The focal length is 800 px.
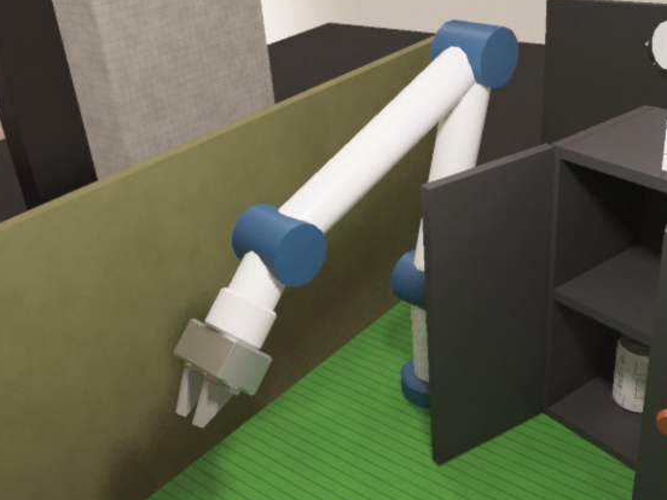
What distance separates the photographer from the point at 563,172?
3.014 ft

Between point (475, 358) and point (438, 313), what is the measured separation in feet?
0.334

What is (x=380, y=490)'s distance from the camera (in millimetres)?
993

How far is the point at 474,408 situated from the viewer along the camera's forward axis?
3.312ft

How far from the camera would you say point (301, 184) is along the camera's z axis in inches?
50.44

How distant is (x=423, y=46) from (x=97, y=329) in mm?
778

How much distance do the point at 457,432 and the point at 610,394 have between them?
240 millimetres

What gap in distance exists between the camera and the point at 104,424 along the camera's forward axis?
109.0 centimetres

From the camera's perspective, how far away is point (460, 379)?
975mm

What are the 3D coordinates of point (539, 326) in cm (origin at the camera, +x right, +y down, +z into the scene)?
(26.2, 9.8, 101.3)

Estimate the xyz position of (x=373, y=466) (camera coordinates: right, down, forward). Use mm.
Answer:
(52, 280, 1030)

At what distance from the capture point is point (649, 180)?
0.817 metres

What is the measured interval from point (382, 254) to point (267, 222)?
66.4 centimetres

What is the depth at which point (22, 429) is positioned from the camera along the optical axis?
991mm

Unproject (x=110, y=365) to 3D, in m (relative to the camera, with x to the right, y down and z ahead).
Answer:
(-0.298, 0.155, 1.073)

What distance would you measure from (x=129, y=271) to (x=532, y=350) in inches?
21.08

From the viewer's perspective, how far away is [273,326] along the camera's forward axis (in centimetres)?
131.6
